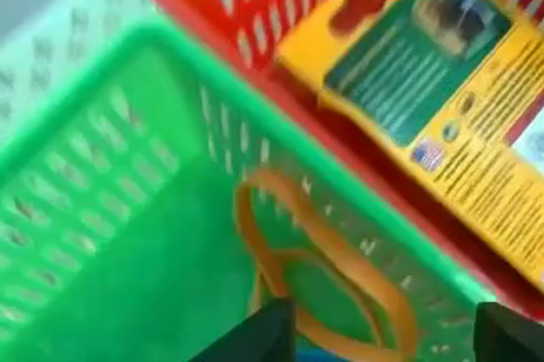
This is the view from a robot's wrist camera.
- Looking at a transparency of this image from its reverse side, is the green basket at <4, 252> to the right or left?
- Right
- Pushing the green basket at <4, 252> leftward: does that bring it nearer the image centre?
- No
